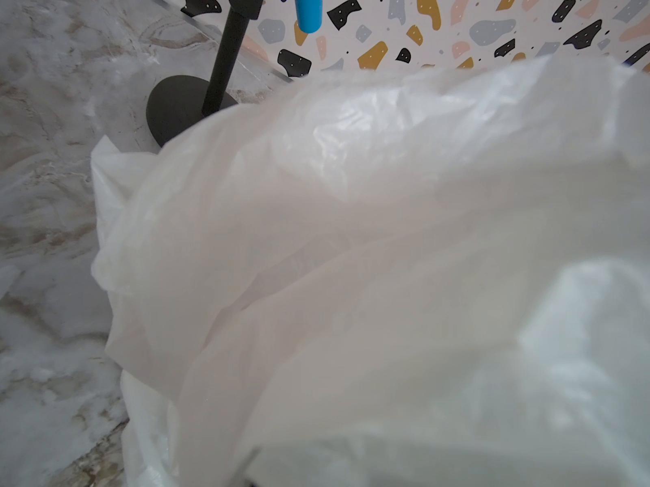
the surface at 39,220 or the surface at 476,36 nearer to camera the surface at 39,220
nearer the camera? the surface at 421,59 or the surface at 128,425 the surface at 128,425
depth from camera for the surface at 309,54
(Unit: cm) 44.9 centimeters
What's the length of the vector from the surface at 421,59 to the surface at 330,16 in cm? 16.6 centimeters
What distance is the surface at 178,115 from the camera at in cm? 27.5 centimeters
What's the camera depth reading for the surface at 330,16 in cm? 41.1 centimeters
Quick check: how far is the surface at 128,425 from the surface at 476,36 in cm? 62.4 centimeters
How far are the surface at 39,220 and the surface at 309,54 from each other in cm? 41.9 centimeters
